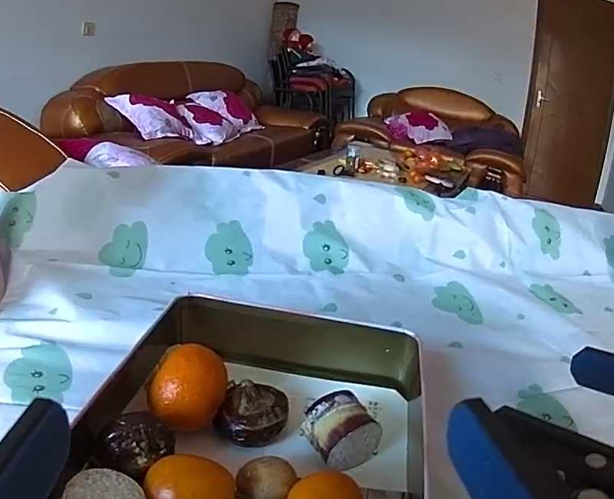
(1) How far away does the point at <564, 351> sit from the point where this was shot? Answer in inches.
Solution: 14.0 in
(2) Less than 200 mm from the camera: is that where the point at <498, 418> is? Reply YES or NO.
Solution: YES
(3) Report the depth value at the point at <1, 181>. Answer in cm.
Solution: 95.7 cm
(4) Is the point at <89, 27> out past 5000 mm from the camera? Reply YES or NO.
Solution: NO
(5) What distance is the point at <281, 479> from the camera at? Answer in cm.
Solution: 19.1 cm
